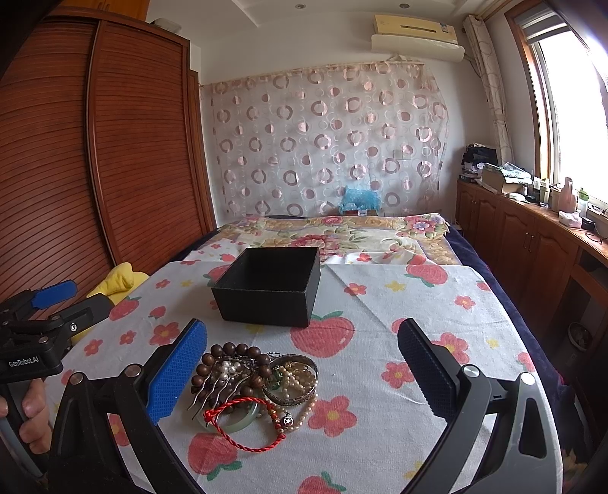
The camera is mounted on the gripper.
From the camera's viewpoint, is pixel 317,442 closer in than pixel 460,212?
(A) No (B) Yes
(B) Yes
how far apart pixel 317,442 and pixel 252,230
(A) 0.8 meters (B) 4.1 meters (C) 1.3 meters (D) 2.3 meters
(C) 1.3 meters
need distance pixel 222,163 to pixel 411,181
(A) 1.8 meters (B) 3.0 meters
(A) 1.8 meters
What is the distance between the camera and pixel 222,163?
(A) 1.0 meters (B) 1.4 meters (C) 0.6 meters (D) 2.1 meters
(D) 2.1 meters
